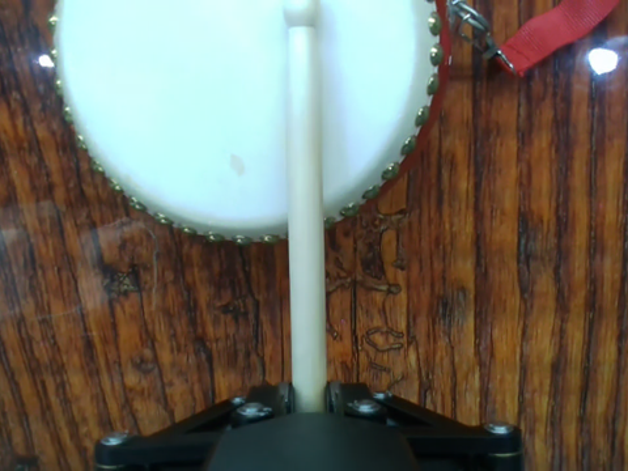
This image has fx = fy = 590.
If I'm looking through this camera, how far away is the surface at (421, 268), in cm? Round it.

Its depth is about 38cm.

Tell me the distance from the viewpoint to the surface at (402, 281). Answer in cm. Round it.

Approximately 39cm.

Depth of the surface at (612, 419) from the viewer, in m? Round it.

Approximately 0.40m.

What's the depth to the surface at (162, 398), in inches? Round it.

The camera is 17in from the surface at (162, 398).

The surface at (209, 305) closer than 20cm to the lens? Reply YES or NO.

NO

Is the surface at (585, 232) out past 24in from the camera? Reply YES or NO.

NO

